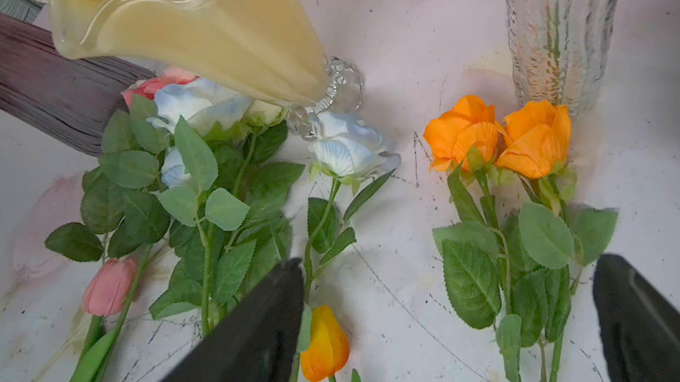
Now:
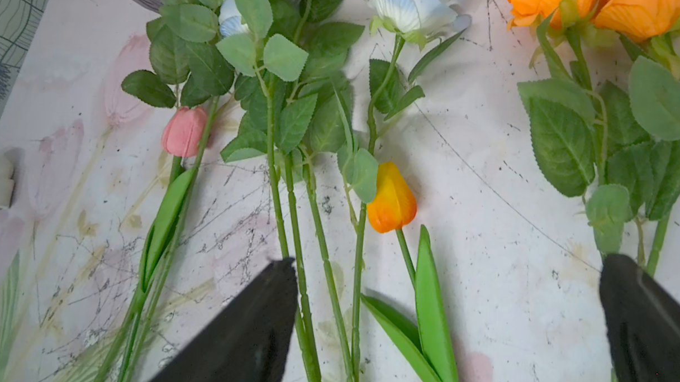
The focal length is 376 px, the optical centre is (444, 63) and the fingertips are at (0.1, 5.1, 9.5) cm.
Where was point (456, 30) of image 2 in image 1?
[387, 170]
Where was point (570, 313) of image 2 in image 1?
out of view
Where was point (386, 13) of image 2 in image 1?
[324, 160]
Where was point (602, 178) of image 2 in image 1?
[509, 306]
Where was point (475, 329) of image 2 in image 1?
out of view
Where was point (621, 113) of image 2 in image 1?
[522, 243]
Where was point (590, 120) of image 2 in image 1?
[494, 254]
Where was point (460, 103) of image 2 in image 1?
[390, 238]
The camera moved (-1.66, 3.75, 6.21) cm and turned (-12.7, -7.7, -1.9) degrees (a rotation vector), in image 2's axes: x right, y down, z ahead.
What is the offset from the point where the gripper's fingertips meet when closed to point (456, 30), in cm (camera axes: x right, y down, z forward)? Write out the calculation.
In image 1: (387, 170)
Lens distortion: small, but non-square pixels can throw off triangulation
Depth by eye ≈ 30.9 cm
Right of the camera ≈ 1.0 cm
Down from the camera ≈ -2.5 cm
From the fingertips = (right, down, depth) - fingertips = (1.0, -2.5, 30.9) - (0.1, 5.1, 9.5) = (0.9, -7.6, 21.4) cm
Between the fingers? no
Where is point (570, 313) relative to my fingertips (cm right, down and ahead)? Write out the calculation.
In image 1: out of view, so can't triangulate
Depth by eye ≈ 23.4 cm
Right of the camera ≈ 7.8 cm
Down from the camera ≈ 14.6 cm
From the fingertips = (right, down, depth) - fingertips = (7.8, 14.6, 23.4) - (0.1, 5.1, 9.5) = (7.7, 9.5, 13.9) cm
Between the fingers? no
